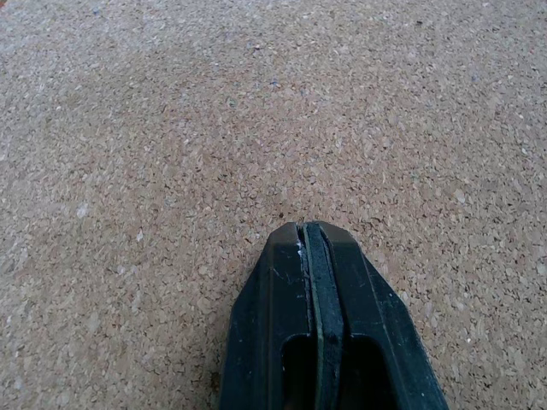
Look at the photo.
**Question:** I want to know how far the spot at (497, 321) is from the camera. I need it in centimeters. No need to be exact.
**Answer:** 9 cm

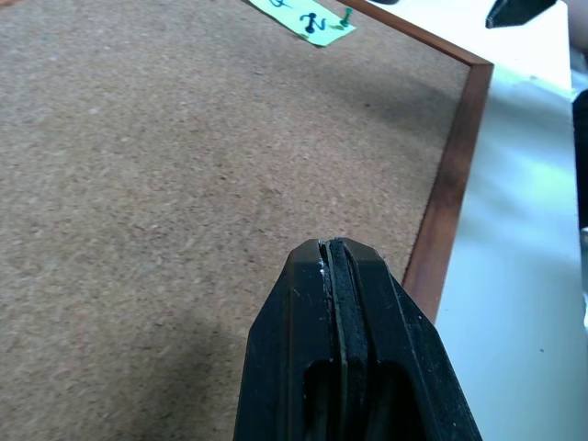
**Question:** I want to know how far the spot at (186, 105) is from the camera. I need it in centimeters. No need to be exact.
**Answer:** 19 cm

